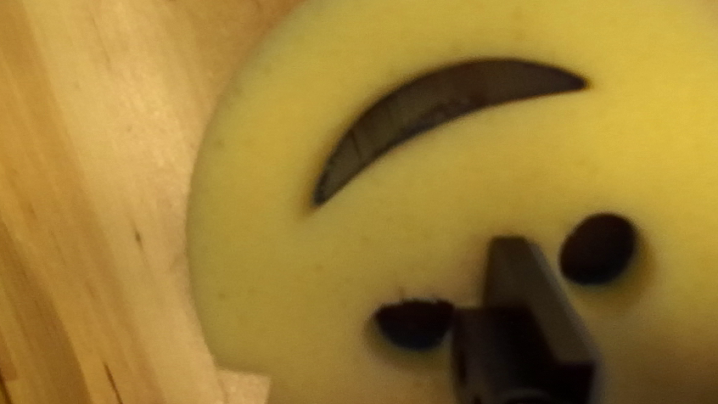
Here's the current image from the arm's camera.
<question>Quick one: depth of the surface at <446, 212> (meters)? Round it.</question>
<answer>Around 0.15 meters.</answer>
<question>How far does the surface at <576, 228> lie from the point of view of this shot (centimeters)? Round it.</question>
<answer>I'd estimate 15 centimeters.</answer>
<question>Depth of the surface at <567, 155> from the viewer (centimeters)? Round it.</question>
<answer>About 14 centimeters.</answer>
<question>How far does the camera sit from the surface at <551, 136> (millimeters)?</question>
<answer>144 millimeters, roughly.</answer>
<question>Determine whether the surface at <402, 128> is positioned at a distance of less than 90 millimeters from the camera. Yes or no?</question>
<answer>No</answer>
